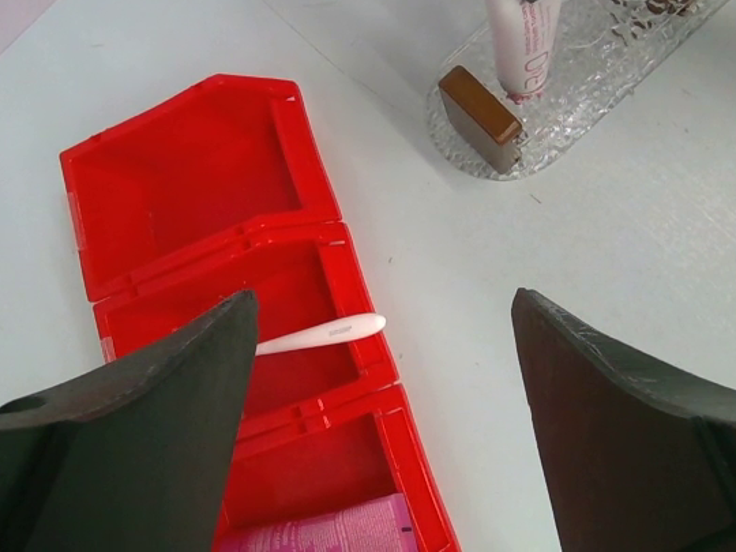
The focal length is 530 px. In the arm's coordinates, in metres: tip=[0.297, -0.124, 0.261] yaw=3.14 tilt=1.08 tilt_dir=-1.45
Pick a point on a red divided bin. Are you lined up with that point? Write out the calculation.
Red divided bin: at (202, 198)
Where the gripper would land if lowered straight down: (467, 314)
Gap right in the picture ≈ -0.216 m
Gap up in the picture ≈ 0.100 m
Picture right, in the arm's axes = (cos(yaw), sin(yaw)) = (cos(3.14), sin(3.14)) = (-1.000, 0.002)
Picture up, in the arm's axes = (-sin(yaw), cos(yaw)) = (-0.002, -1.000)
Move = gap right · picture right + gap up · picture up = -0.216 · (-1.000, 0.002) + 0.100 · (-0.002, -1.000) = (0.216, -0.100) m
New position = tip + move = (0.297, -0.124) + (0.216, -0.100) = (0.513, -0.224) m
Distance to move = √(0.216² + (-0.100)²) = 0.238 m
Lined up (within 0.02 m)? 0.238 ≥ 0.02, so no
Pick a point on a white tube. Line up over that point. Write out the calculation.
White tube: at (524, 26)
Where the gripper would land if lowered straight down: (467, 314)
Gap right in the picture ≈ 0.047 m
Gap up in the picture ≈ 0.136 m
Picture right, in the arm's axes = (cos(yaw), sin(yaw)) = (cos(3.14), sin(3.14)) = (-1.000, 0.002)
Picture up, in the arm's axes = (-sin(yaw), cos(yaw)) = (-0.002, -1.000)
Move = gap right · picture right + gap up · picture up = 0.047 · (-1.000, 0.002) + 0.136 · (-0.002, -1.000) = (-0.047, -0.136) m
New position = tip + move = (0.297, -0.124) + (-0.047, -0.136) = (0.250, -0.260) m
Distance to move = √((-0.047)² + (-0.136)²) = 0.144 m
Lined up to begin with (within 0.02 m)? 0.144 ≥ 0.02, so no
